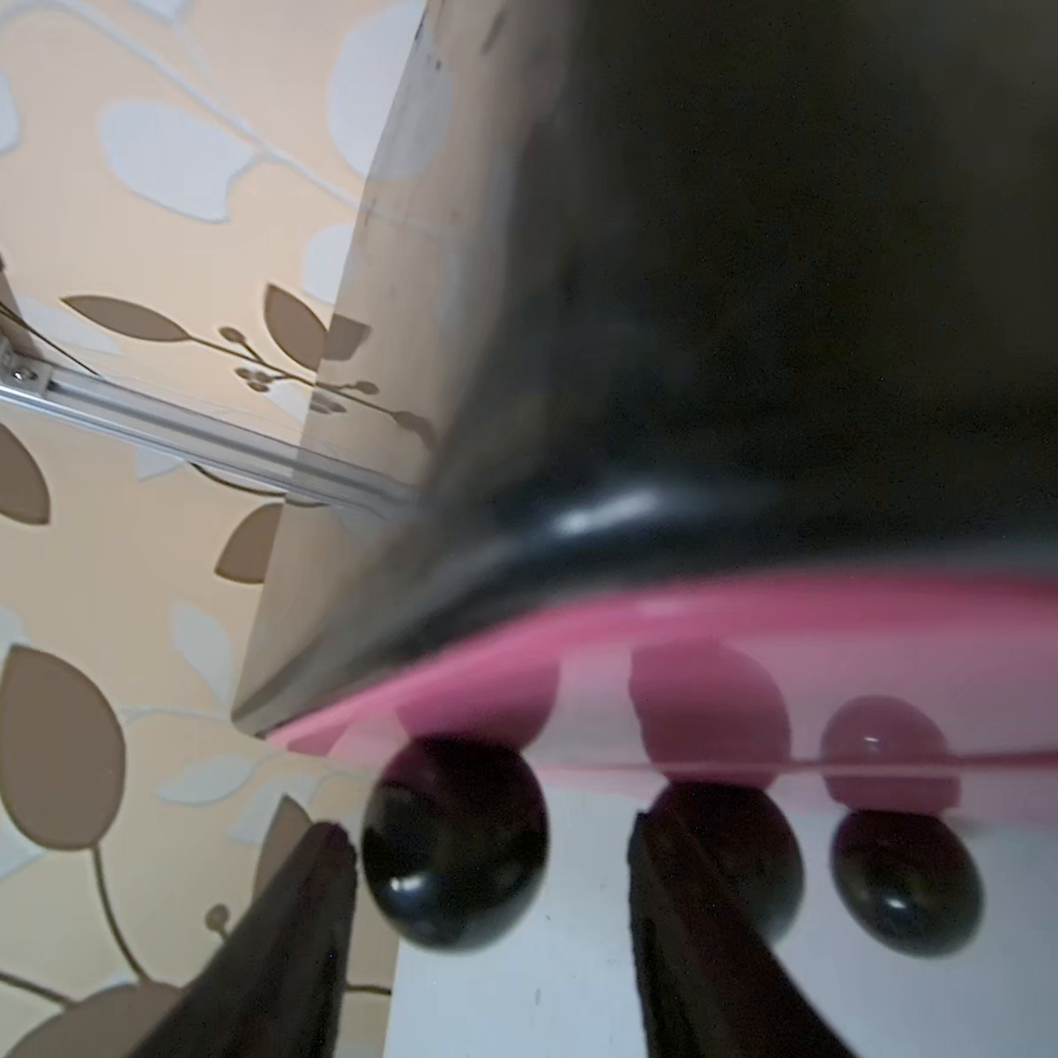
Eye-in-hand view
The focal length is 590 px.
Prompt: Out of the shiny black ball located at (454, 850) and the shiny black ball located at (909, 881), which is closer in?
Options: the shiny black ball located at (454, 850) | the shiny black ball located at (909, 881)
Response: the shiny black ball located at (454, 850)

